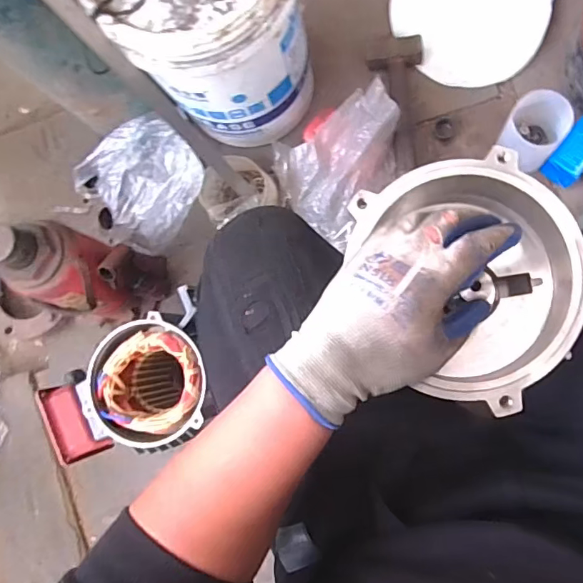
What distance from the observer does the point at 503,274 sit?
1.368 feet

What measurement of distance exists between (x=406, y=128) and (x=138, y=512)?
2.385 ft

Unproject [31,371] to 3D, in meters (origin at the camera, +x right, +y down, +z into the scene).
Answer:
(-0.461, 0.145, 0.956)

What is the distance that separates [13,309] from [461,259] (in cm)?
92.6

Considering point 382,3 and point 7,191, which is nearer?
point 382,3

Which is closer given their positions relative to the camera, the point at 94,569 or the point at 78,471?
the point at 94,569

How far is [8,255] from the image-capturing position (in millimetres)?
699

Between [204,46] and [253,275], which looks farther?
[204,46]

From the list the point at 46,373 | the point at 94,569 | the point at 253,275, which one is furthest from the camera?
the point at 46,373

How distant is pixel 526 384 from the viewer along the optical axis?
1.171 ft

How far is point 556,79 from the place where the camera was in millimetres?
799

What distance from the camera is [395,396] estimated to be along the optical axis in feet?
1.458

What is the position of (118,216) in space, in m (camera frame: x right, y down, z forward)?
(-0.283, -0.128, 0.866)

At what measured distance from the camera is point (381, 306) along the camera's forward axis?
0.303 meters

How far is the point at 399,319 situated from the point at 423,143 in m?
0.620

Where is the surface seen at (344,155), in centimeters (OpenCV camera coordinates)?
(9.3, -22.7, 79.4)

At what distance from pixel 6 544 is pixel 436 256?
0.952m

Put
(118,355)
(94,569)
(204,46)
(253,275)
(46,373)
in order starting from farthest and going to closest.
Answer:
(46,373)
(118,355)
(204,46)
(253,275)
(94,569)

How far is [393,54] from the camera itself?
0.851 m

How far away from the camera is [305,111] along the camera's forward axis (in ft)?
2.893

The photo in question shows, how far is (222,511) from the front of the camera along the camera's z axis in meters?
0.307

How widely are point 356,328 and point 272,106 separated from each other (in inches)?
23.91

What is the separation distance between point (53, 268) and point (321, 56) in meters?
0.583
